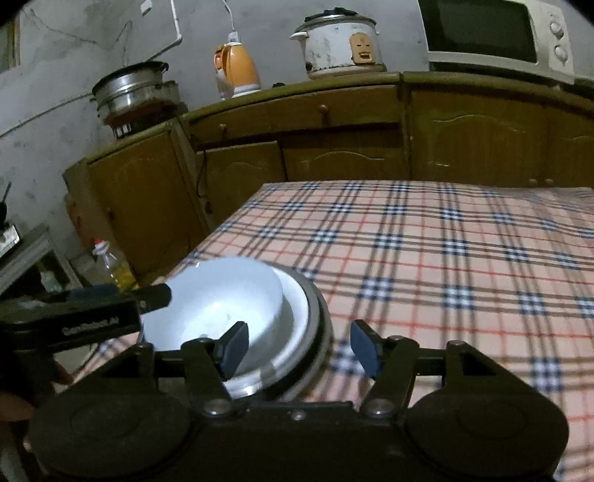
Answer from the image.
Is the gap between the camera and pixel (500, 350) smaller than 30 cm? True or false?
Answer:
true
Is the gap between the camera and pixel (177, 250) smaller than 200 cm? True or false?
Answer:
true
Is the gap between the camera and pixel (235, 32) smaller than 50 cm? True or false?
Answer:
false
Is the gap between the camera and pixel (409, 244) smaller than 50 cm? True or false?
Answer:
true
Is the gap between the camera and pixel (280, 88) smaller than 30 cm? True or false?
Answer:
false
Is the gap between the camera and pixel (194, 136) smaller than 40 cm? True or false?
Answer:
false
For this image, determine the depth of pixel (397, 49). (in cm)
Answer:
81.3 cm
